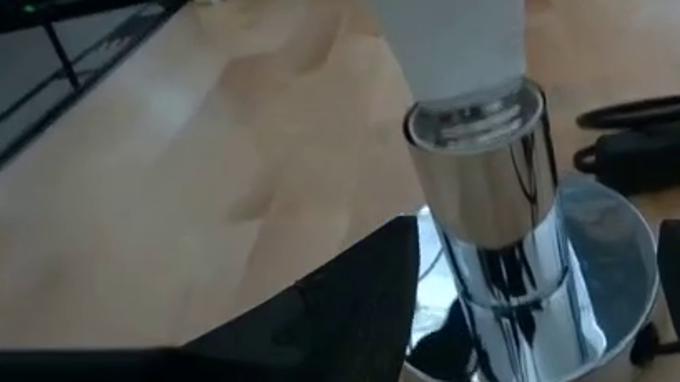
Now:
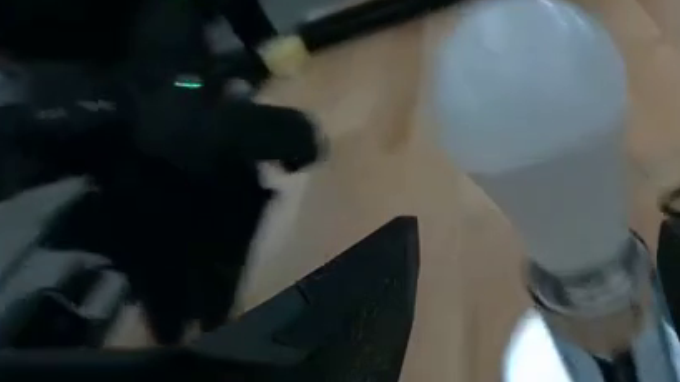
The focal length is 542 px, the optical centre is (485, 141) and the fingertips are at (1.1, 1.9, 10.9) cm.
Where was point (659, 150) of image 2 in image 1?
[585, 79]
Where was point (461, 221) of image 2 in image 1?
[363, 132]
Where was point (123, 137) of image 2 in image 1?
out of view
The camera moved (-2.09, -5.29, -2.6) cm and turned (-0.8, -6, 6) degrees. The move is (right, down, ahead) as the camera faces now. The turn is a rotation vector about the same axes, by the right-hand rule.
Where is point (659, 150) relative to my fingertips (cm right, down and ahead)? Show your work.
Same point in image 1: (585, 79)
Lens distortion: small
Corrected for the turn = (585, 79) rotated by (0.8, 6, -6) degrees = (637, 56)
Parallax in y = 56 - 150 = -94 px
Pixels from centre = 56 - 141 = -85 px
Depth = (focal length * move down - pixels from centre * move ahead) / parallax = (542 * (-5.29) - (-85) * (-2.6)) / (-94) = (-2867.18 - 221) / (-94) = -3088.18 / (-94) = 32.9 cm
Right of the camera = (x - centre x) * depth / focal length = (659 - 485) * 32.9 / 542 = 10.6 cm
Down from the camera = (y - centre y) * depth / focal length = (150 - 141) * 32.9 / 542 = 0.5 cm
From the fingertips = (right, down, depth) - fingertips = (10.6, 0.5, 32.9) - (1.1, 1.9, 10.9) = (9.5, -1.4, 22.0) cm
Would the fingertips close on that exact spot? no
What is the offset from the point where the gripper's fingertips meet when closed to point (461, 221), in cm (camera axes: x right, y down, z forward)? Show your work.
Same point in image 1: (363, 132)
Lens distortion: small
Corrected for the turn = (363, 132) rotated by (0.8, 6, -6) degrees = (421, 134)
Parallax in y = 134 - 221 = -87 px
Pixels from centre = 134 - 141 = -7 px
Depth = (focal length * move down - pixels from centre * move ahead) / parallax = (542 * (-5.29) - (-7) * (-2.6)) / (-87) = (-2867.18 - 18.2) / (-87) = -2885.38 / (-87) = 33.2 cm
Right of the camera = (x - centre x) * depth / focal length = (461 - 485) * 33.2 / 542 = -1.5 cm
Down from the camera = (y - centre y) * depth / focal length = (221 - 141) * 33.2 / 542 = 4.9 cm
From the fingertips = (right, down, depth) - fingertips = (-1.5, 4.9, 33.2) - (1.1, 1.9, 10.9) = (-2.6, 3.0, 22.3) cm
Would the fingertips close on that exact spot? no
